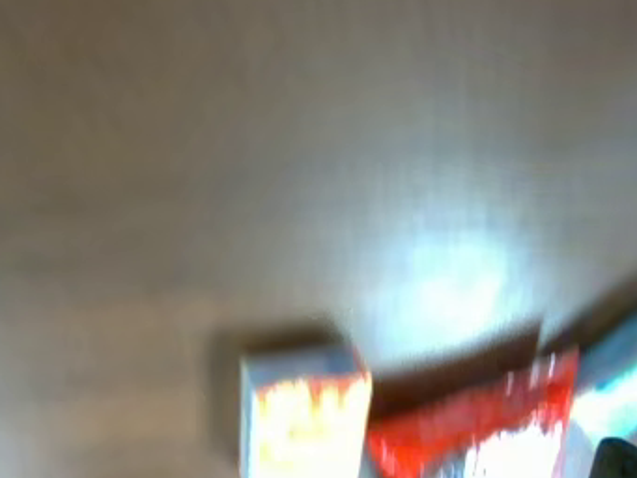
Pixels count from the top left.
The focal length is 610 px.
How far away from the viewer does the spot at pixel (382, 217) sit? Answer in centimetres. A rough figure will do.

approximately 25 centimetres

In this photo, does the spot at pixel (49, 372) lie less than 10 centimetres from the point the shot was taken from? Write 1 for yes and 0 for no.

0

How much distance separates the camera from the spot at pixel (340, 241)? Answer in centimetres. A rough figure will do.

approximately 25 centimetres

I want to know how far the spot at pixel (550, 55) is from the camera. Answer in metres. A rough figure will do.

approximately 0.24 metres

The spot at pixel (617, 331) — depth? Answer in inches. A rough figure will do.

approximately 13 inches

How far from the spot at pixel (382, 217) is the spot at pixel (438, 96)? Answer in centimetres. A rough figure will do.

approximately 5 centimetres

